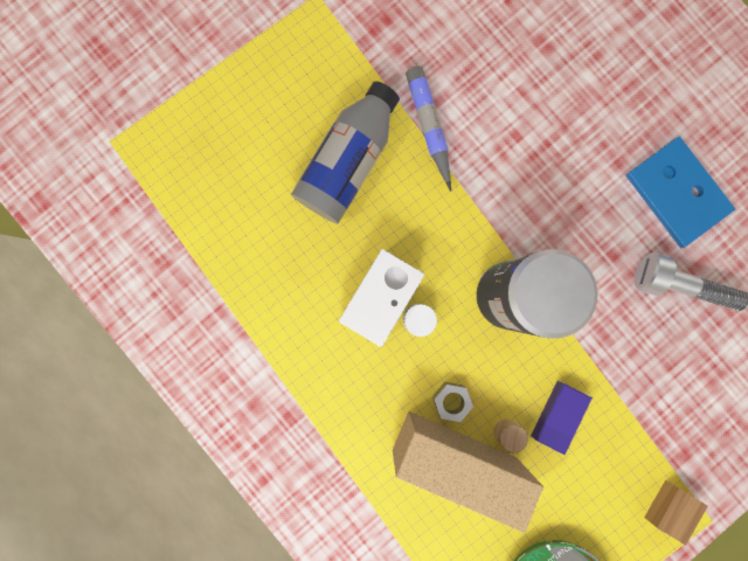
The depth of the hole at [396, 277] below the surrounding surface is 12 mm.
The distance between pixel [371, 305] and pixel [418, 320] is 53 mm.
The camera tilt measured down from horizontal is 88°.
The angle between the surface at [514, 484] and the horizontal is 0°.
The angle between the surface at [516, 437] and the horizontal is 0°.
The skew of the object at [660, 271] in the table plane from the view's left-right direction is 18°.
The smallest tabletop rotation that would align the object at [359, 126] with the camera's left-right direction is 59°.
